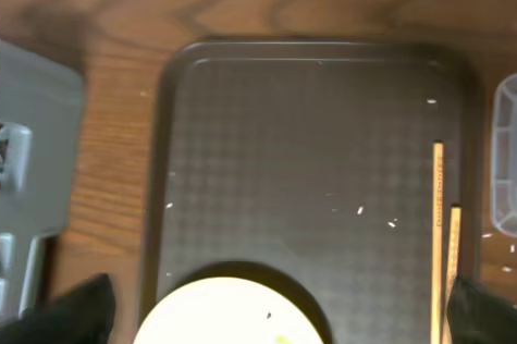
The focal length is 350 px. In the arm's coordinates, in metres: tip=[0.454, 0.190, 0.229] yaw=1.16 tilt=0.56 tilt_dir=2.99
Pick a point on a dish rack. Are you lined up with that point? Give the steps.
Dish rack: pixel (8, 96)
Going straight down, the gripper lands at: (318, 243)
Error right in the picture ≈ -0.257 m
Error up in the picture ≈ 0.124 m
Picture right, in the arm's axes = (cos(yaw), sin(yaw)) = (cos(1.16), sin(1.16)) = (0.399, 0.917)
Picture up, in the arm's axes = (-sin(yaw), cos(yaw)) = (-0.917, 0.399)
Move = error right × picture right + error up × picture up = -0.257 × (0.399, 0.917) + 0.124 × (-0.917, 0.399) = (-0.216, -0.186) m
Goal = tip + move = (0.454, 0.190) + (-0.216, -0.186) = (0.238, 0.004) m
Distance to move = √((-0.216)² + (-0.186)²) = 0.285 m
Lined up (within 0.02 m)? 0.285 ≥ 0.02, so no
